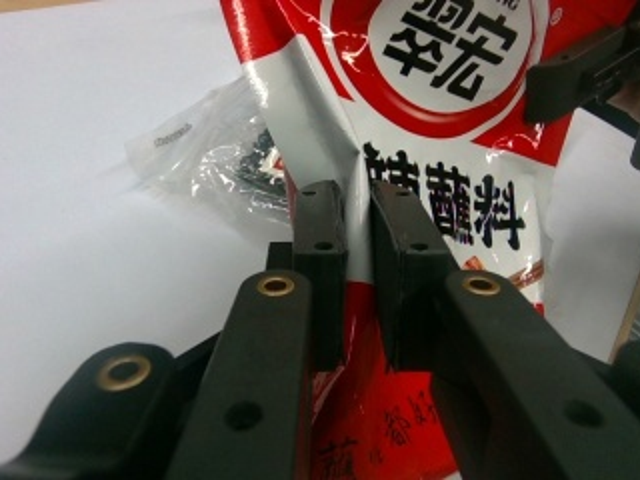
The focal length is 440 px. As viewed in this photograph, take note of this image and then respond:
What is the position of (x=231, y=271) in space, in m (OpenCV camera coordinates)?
(-0.050, 0.017, 0.244)

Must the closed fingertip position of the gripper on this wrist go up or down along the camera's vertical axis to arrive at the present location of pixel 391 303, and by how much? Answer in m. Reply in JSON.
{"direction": "down", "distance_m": 0.017}

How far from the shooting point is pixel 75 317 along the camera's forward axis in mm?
205

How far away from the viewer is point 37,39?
1.122 ft

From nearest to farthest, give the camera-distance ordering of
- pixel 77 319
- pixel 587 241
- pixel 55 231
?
pixel 77 319, pixel 55 231, pixel 587 241

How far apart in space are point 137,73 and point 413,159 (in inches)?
11.39

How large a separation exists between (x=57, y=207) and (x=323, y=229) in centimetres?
21.4

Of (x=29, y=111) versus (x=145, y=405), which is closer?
(x=145, y=405)

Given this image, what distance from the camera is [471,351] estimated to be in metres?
0.065

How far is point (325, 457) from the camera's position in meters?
0.096

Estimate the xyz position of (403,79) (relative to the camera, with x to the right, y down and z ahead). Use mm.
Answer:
(26, -51, 136)

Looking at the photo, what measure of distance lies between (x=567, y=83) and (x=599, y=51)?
0.055 feet

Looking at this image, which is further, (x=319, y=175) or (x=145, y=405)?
(x=319, y=175)

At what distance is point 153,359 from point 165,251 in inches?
7.48

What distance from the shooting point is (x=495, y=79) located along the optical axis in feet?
0.492

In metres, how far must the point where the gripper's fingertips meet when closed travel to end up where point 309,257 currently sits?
0.028

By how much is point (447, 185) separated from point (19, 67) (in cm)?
32.9

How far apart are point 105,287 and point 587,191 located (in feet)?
1.308

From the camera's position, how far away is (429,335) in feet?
0.280

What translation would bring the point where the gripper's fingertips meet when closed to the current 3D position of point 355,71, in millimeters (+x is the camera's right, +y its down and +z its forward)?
(4, -45, 19)

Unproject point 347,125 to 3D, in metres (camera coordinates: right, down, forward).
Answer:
(0.007, -0.031, 0.116)

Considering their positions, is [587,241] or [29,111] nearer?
[29,111]

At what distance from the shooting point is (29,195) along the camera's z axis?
24.5 cm

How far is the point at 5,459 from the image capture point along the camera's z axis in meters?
0.164

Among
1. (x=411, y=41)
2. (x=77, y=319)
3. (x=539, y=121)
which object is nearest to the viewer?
(x=411, y=41)

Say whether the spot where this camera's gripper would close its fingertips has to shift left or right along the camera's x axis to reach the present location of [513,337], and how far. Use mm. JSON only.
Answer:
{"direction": "right", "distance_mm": 22}

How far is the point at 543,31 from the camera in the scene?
0.506ft
